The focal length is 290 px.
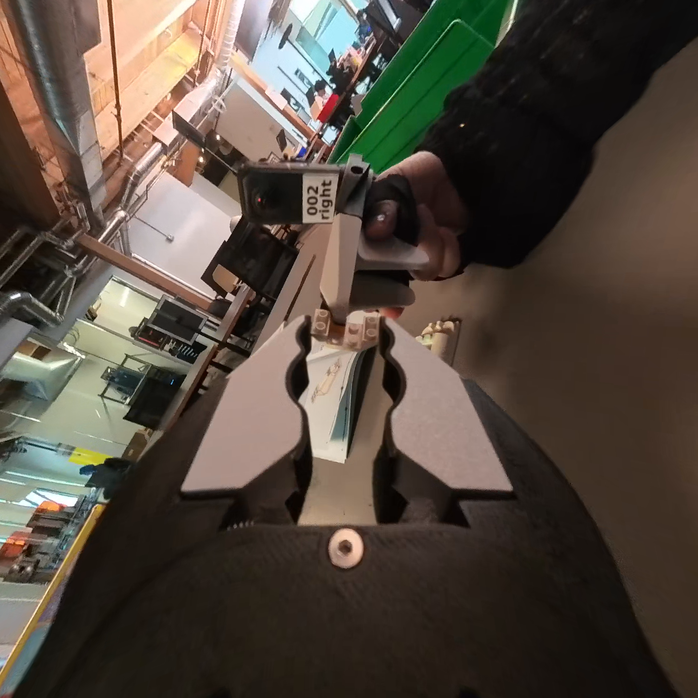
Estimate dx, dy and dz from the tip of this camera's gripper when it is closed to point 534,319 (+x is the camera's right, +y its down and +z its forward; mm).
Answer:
(113, -3, 27)

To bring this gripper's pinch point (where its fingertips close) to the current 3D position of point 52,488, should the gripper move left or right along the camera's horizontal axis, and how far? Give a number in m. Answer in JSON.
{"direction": "left", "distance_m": 4.814}

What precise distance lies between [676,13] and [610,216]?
0.373 feet

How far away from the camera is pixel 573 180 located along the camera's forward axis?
0.640ft

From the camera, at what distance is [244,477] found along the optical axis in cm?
6.5

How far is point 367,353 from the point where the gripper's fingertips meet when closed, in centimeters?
15.8

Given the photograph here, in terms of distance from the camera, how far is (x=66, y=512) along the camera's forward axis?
4711mm

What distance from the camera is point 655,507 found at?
0.350 feet

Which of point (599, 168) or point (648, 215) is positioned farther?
point (599, 168)

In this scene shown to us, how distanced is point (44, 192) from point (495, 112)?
5052 millimetres

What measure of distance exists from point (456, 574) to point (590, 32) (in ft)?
0.928

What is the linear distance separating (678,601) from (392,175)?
0.216 meters

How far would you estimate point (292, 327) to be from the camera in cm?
12.3

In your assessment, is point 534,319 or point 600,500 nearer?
point 600,500

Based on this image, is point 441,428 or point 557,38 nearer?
point 441,428

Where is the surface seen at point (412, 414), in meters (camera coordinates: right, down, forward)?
(0.018, 0.018, 0.082)

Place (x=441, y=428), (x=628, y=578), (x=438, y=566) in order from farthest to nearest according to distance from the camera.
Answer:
(x=628, y=578) → (x=441, y=428) → (x=438, y=566)

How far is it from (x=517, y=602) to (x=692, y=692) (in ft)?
0.343

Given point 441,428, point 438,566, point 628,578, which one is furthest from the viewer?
point 628,578

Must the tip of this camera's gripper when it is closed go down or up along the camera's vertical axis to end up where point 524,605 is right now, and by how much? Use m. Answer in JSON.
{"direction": "down", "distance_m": 0.054}

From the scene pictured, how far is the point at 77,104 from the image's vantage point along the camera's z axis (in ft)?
8.658

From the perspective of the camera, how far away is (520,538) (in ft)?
0.181

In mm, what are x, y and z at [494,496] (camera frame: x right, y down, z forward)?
(31, 31, 62)

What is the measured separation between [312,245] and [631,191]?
0.691 metres

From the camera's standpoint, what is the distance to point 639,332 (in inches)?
5.31

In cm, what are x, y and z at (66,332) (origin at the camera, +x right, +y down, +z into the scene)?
(-439.4, -25.2, 455.8)

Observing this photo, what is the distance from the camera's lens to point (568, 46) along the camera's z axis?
0.176 meters
